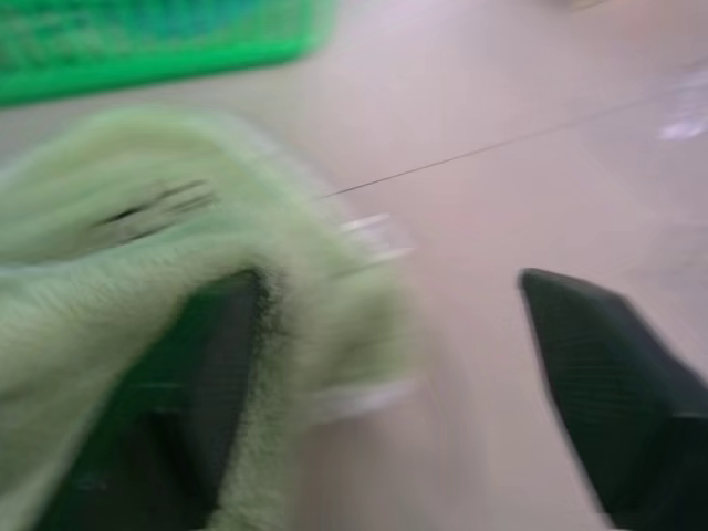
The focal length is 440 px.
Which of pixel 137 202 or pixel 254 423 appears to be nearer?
pixel 254 423

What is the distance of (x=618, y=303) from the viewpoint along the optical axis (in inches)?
3.02

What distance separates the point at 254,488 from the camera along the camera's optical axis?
0.089 meters

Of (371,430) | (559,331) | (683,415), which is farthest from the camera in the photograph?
(371,430)

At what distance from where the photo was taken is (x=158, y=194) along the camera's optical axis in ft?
0.484

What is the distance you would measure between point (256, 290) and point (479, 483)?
82 millimetres

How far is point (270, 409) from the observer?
9.4 cm

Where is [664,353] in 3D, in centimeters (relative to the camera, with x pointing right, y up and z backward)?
(4.8, -1.3, -6.7)

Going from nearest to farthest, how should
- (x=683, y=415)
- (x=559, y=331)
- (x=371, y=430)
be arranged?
(x=683, y=415) → (x=559, y=331) → (x=371, y=430)

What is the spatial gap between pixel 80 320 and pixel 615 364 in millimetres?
103

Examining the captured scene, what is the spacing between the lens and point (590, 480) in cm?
7.4

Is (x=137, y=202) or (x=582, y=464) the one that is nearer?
(x=582, y=464)

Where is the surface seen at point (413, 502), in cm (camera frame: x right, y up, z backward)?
(1.6, -6.2, -11.4)

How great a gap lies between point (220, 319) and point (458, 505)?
8.6 centimetres

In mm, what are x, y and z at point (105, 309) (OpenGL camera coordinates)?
(-53, -9, -93)

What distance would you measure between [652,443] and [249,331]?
2.82 inches

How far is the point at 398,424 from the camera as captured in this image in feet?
0.400

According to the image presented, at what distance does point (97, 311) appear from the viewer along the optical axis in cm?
9.2

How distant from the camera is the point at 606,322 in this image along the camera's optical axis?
0.073 meters

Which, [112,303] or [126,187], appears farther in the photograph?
[126,187]

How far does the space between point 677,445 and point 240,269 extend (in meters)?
0.086

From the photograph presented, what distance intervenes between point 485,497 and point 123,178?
14.9 cm

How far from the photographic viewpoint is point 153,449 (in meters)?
0.060
